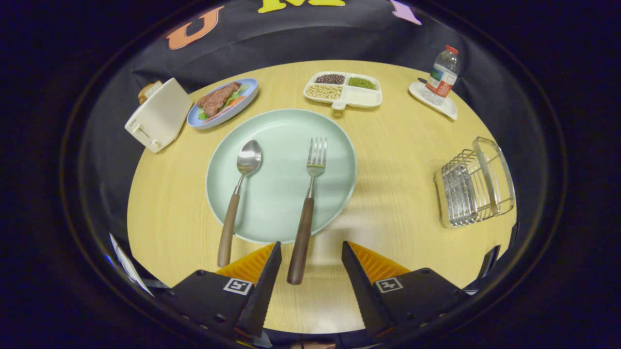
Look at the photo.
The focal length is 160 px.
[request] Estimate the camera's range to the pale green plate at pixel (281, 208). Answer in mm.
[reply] 181 mm
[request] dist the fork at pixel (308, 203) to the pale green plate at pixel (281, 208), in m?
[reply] 0.037 m
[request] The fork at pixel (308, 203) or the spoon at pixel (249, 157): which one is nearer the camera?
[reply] The fork
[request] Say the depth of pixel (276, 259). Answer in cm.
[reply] 11.8 cm
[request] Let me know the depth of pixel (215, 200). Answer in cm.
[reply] 17.2 cm
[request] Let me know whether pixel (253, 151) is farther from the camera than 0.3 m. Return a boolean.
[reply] False
